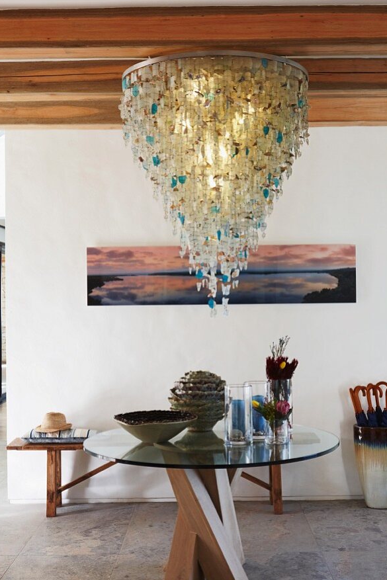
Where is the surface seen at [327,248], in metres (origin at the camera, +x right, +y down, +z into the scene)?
(0.95, -0.29, 4.76)

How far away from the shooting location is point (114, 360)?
15.7ft

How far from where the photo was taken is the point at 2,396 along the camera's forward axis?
986cm

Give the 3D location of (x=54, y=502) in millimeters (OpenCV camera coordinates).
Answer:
(-908, 1388, 4435)

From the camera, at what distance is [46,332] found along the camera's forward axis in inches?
189

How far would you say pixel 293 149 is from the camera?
128 inches

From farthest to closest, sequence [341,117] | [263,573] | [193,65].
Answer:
[341,117]
[263,573]
[193,65]

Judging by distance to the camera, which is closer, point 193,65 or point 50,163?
point 193,65

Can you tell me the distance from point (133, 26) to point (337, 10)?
35.4 inches

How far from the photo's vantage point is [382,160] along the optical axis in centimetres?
480

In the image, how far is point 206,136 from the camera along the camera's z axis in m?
3.01

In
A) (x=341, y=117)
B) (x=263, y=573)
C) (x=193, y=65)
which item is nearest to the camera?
(x=193, y=65)

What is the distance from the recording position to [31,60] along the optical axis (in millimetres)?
3714

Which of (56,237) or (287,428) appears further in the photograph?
(56,237)

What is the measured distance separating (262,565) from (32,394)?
2.06 metres

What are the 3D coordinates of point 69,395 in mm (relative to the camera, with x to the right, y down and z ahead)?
(-879, 743, 4795)

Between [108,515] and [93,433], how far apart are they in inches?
21.5

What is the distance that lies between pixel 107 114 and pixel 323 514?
2.98 metres

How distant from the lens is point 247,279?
4768mm

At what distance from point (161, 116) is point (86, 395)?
2.40m

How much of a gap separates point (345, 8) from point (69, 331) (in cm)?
284

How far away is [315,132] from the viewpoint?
480 centimetres

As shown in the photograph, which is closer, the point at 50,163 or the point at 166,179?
the point at 166,179
